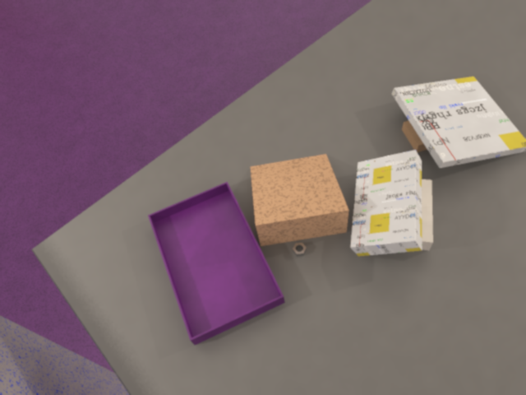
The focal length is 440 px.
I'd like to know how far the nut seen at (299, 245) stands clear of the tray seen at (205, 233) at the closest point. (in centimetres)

approx. 4.0 centimetres

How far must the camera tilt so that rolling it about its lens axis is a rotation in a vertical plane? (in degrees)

approx. 57 degrees

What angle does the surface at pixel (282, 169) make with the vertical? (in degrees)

approx. 67 degrees

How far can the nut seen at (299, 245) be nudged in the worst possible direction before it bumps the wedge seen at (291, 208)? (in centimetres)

approx. 0.8 centimetres

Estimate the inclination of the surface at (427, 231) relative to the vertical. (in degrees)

approx. 90 degrees

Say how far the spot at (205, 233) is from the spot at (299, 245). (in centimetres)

approx. 13.6 centimetres

